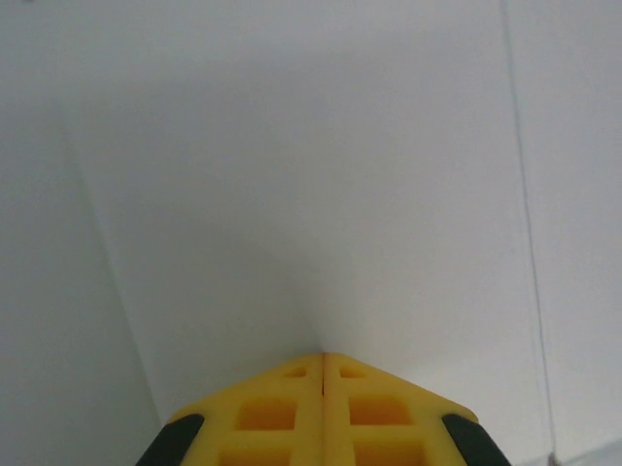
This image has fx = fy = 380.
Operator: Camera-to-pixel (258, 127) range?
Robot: It's about 8.5 centimetres away.
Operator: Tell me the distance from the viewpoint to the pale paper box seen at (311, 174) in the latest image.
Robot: 8.9 centimetres or so.
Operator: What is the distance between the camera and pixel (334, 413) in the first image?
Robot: 6.3 centimetres from the camera.
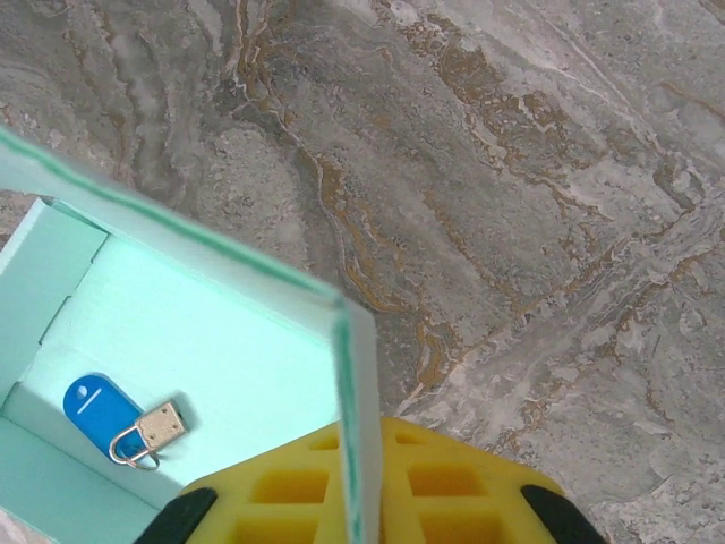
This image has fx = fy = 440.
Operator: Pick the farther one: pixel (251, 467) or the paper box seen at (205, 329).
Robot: The paper box seen at (205, 329) lies farther out.
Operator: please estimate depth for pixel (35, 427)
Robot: Its depth is about 20.1 centimetres.
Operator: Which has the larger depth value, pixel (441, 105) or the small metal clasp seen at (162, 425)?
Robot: The farther one is pixel (441, 105).
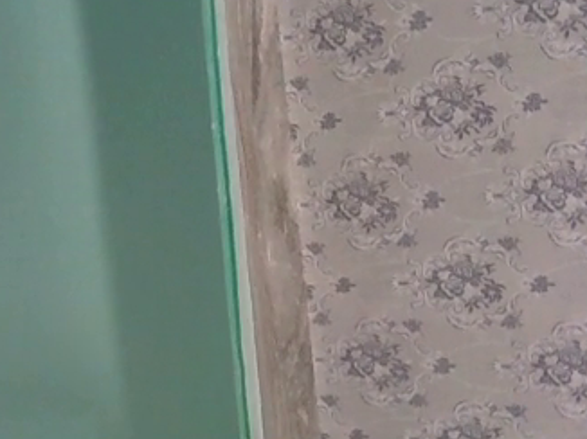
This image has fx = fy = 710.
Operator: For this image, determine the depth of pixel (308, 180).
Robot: Roughly 49.4 centimetres from the viewpoint.
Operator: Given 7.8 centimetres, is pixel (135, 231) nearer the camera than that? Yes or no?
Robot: No.
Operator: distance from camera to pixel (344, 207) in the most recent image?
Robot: Its depth is about 49.1 centimetres.
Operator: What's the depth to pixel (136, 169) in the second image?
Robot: About 22.9 centimetres from the camera.
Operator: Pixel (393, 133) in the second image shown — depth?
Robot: Depth: 22.7 centimetres.
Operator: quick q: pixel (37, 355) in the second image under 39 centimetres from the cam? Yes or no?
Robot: Yes.
